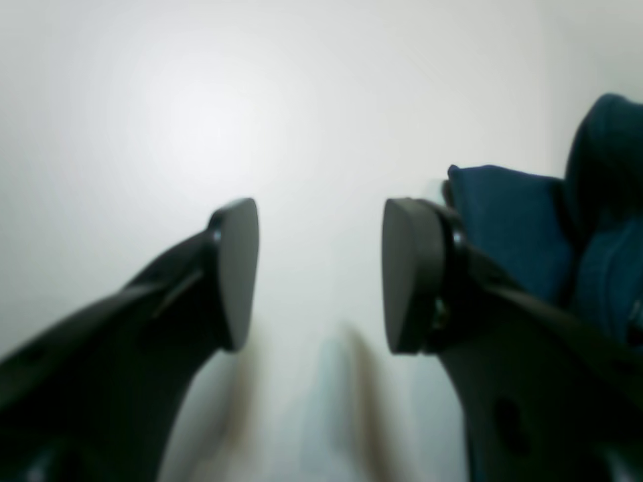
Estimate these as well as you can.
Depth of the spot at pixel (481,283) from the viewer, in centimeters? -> 8 centimeters
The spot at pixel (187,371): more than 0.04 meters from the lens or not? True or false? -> true
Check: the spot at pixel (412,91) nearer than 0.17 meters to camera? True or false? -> false
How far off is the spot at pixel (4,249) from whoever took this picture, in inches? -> 6 inches
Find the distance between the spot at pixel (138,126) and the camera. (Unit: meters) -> 0.17 meters
